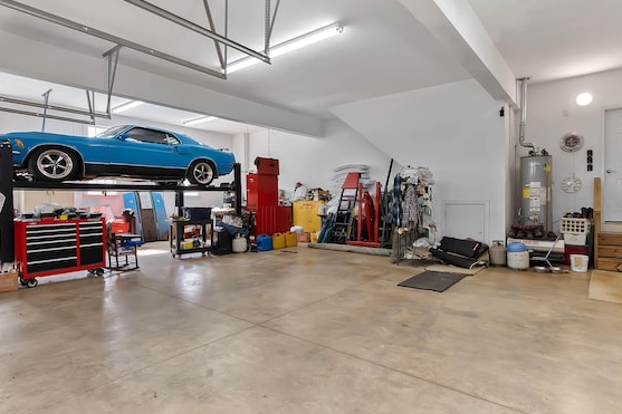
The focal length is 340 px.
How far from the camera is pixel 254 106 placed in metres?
8.10

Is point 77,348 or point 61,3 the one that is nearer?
point 77,348

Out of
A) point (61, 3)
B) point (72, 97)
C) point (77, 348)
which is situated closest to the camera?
point (77, 348)

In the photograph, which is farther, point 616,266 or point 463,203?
point 463,203

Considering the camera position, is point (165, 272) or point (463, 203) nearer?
point (165, 272)

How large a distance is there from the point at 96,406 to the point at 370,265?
450cm

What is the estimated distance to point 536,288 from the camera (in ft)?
14.0

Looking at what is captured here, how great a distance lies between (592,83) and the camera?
19.8 feet

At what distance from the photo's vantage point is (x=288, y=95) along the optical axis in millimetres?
7637

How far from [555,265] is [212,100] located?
7.22 m

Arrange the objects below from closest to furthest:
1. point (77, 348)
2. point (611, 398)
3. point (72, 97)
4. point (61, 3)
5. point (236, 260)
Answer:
1. point (611, 398)
2. point (77, 348)
3. point (61, 3)
4. point (236, 260)
5. point (72, 97)

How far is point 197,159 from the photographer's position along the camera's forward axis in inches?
255

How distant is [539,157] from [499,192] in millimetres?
891

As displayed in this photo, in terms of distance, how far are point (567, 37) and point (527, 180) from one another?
2.42 meters

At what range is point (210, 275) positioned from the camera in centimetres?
527

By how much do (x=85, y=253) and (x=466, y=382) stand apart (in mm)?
5290

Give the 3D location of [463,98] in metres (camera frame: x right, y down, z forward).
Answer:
(3.01, -2.13, 6.49)

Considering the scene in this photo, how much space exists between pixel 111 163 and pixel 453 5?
5089 mm

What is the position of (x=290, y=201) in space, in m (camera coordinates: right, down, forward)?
(-0.65, -0.20, 11.06)

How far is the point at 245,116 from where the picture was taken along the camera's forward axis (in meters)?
7.92

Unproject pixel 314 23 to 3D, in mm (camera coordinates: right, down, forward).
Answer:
(48, -2439, 4395)

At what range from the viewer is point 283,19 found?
428 cm

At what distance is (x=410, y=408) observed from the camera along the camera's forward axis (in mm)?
1875
